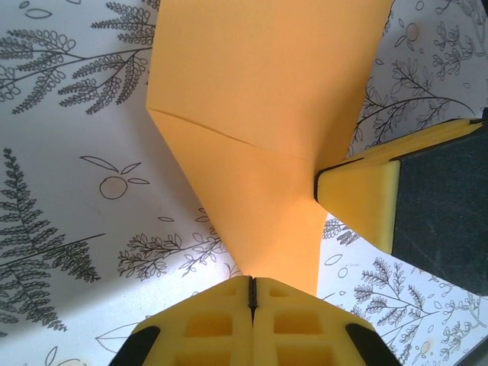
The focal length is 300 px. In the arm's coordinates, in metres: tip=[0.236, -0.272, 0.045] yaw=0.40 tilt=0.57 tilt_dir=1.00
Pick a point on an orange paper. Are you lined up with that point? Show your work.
Orange paper: pixel (258, 80)
Where the gripper would land: (215, 258)
Error right in the image ≈ 0.018 m
Error up in the image ≈ 0.071 m
Image right, in the arm's axes = (cos(yaw), sin(yaw)) = (cos(0.40), sin(0.40)) = (0.921, 0.389)
Image up, in the arm's axes = (-sin(yaw), cos(yaw)) = (-0.389, 0.921)
Move = error right * image right + error up * image up = 0.018 * (0.921, 0.389) + 0.071 * (-0.389, 0.921) = (-0.011, 0.072) m
Target = tip + move = (0.236, -0.272) + (-0.011, 0.072) = (0.225, -0.200) m
Length of the move = sqrt((-0.011)^2 + 0.072^2) = 0.073 m
Lined up (within 0.02 m)? 0.073 >= 0.02, so no
